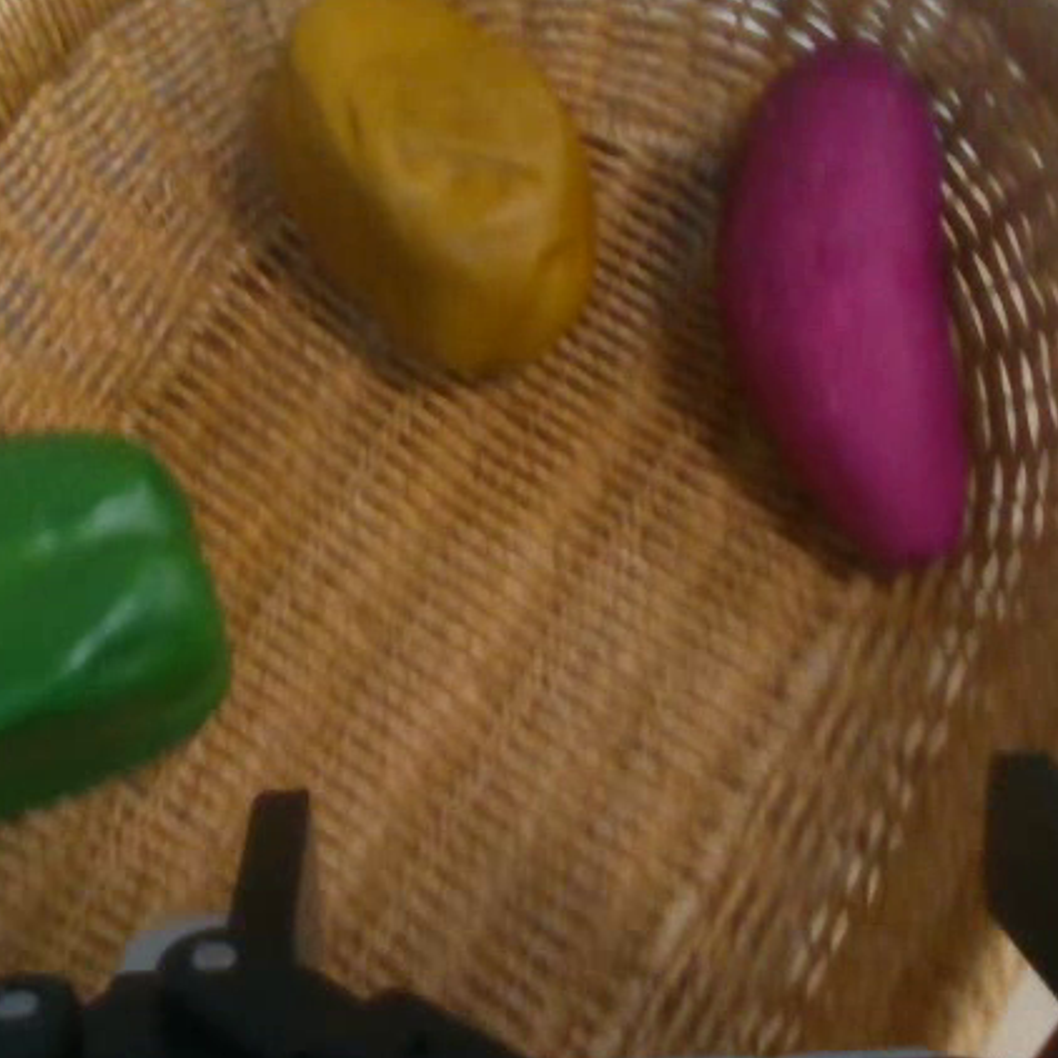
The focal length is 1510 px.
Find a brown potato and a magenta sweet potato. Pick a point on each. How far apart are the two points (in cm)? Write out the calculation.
Brown potato: pixel (437, 174), depth ≈ 31.3 cm
Magenta sweet potato: pixel (843, 297), depth ≈ 30.9 cm
Gap across the image ≈ 8.6 cm
Depth gap = 31.3 - 30.9 = 0.4 cm
Straight-line distance = √(gap across the image² + depth gap²) = √(8.6² + 0.4²) = 8.6 cm
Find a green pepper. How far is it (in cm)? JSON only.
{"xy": [3, 623], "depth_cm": 28.4}
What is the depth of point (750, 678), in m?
0.327
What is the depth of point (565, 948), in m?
0.315
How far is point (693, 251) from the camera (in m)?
0.357
